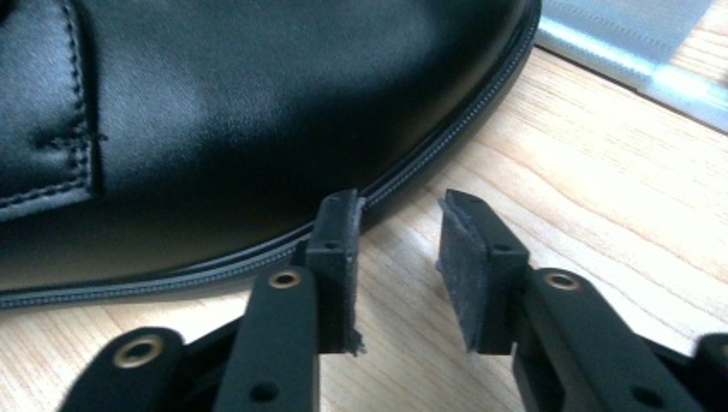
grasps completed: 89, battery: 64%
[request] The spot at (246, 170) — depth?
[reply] 8.9 centimeters
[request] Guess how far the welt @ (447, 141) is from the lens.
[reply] 10.3 centimeters
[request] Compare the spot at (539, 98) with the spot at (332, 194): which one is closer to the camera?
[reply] The spot at (332, 194)
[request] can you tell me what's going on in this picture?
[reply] a robot gripper with its jaws open is right by the edge of a shiny black shoe on a light wooden surface, with a see-through plastic-looking item in the top right corner.
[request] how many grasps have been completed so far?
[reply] 89 grasps
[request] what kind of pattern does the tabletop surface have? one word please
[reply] woodgrain
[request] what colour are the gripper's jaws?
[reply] the gripper's jaws are black.
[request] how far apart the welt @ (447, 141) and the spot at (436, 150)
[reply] 0.4 centimeters
